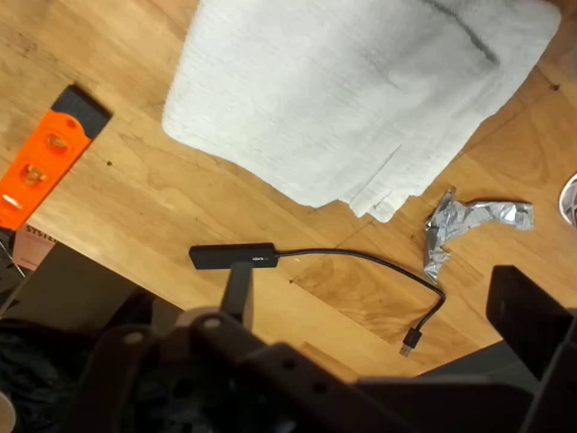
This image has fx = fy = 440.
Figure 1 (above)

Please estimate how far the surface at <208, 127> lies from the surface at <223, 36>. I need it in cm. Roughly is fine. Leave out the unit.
8

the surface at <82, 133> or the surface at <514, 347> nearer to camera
surface at <514, 347>

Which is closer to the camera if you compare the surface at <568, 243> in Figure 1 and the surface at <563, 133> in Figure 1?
surface at <563, 133> in Figure 1

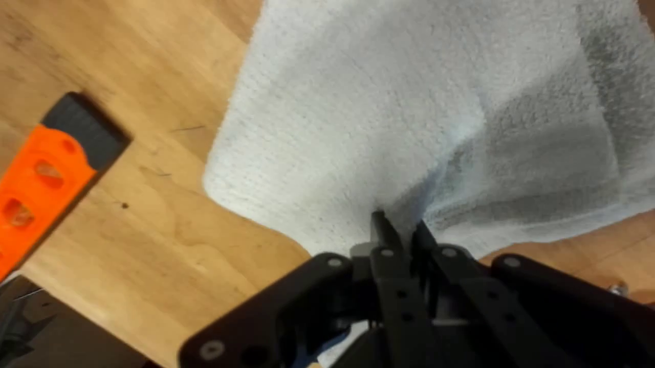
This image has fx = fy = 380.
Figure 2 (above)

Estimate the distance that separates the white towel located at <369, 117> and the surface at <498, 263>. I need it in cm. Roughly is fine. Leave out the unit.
8

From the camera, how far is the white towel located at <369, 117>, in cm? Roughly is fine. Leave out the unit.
16

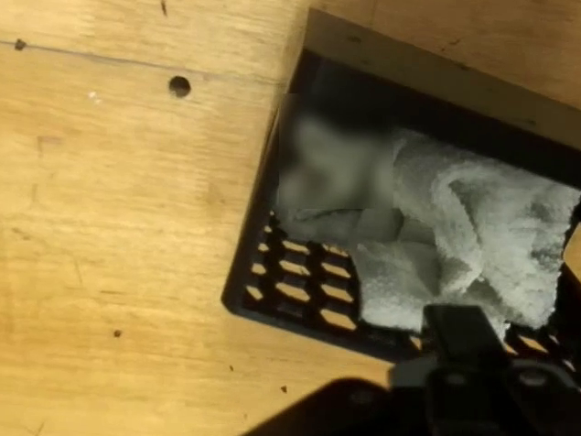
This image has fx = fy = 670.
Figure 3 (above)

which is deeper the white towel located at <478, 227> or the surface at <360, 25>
surface at <360, 25>

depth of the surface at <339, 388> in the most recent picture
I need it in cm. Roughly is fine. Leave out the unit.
12

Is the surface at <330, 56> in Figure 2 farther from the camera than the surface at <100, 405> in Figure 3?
no

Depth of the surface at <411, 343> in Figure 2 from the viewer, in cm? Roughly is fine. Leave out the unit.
8

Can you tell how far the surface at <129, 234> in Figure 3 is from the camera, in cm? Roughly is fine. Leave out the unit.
33

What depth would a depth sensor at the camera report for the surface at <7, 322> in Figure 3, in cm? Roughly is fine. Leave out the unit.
36

